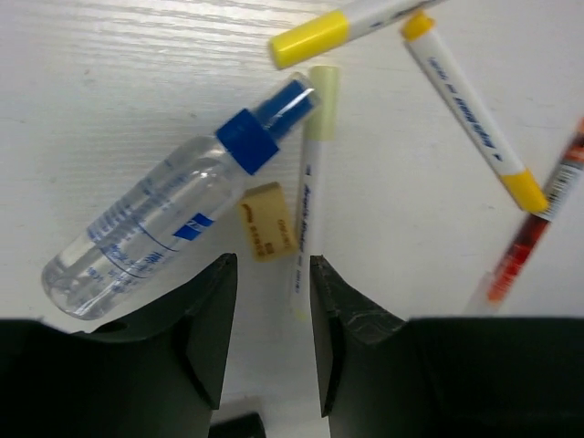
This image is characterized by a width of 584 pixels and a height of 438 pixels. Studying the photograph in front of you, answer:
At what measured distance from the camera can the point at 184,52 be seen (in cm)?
14.2

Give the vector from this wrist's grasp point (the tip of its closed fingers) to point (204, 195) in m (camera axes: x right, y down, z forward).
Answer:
(-0.025, -0.027, -0.014)

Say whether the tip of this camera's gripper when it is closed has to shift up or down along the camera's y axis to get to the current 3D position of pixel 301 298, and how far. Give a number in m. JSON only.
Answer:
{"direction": "down", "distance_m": 0.023}

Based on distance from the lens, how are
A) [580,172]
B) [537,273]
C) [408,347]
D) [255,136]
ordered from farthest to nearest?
1. [537,273]
2. [580,172]
3. [255,136]
4. [408,347]

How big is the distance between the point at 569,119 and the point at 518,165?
0.133 ft

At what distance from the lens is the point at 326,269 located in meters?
0.123

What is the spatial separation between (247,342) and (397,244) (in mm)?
97

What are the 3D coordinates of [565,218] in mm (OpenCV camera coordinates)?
(162, -2, 205)

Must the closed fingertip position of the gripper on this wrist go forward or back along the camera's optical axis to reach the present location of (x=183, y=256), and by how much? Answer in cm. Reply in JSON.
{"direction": "forward", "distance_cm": 2.2}

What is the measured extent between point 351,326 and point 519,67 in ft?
0.547

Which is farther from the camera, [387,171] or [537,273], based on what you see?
[537,273]

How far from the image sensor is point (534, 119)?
0.590 feet

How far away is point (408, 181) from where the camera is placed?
17.9cm

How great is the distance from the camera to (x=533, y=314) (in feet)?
0.744

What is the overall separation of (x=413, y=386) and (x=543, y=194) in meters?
0.204

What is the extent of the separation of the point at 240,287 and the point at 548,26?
192 mm

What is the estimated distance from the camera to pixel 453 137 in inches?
6.90

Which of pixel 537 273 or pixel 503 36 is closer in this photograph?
pixel 503 36

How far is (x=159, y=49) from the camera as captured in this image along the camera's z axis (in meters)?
0.140

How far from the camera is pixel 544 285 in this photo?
22.0 cm

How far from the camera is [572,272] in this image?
8.68 inches

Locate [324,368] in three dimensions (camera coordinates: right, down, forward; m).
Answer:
(0.010, 0.037, 0.091)

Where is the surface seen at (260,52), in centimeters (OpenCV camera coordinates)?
(-1.0, -7.0, 14.7)

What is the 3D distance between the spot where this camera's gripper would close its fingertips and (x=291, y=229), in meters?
0.022

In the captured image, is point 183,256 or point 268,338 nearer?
point 183,256

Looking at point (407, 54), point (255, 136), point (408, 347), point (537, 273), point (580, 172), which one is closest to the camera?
point (408, 347)
